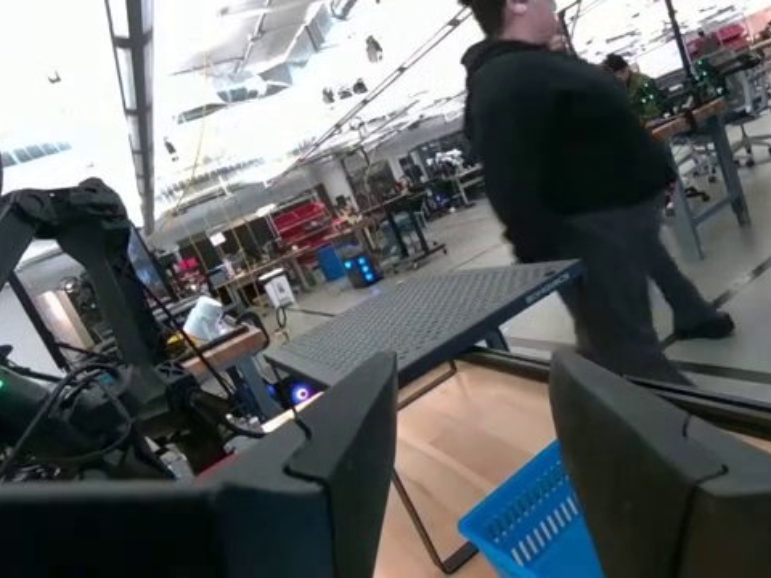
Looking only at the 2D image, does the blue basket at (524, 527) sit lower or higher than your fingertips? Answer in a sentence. In the 2D image, the blue basket at (524, 527) appears lower than the fingertips.
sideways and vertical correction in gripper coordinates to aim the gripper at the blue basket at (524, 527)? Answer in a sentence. Go 52 millimeters right and 223 millimeters down.
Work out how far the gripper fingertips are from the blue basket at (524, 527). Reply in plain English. Distance from the fingertips to the blue basket at (524, 527): 289 millimeters.
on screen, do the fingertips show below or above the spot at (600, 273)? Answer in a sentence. In the frame, the fingertips are below the spot at (600, 273).
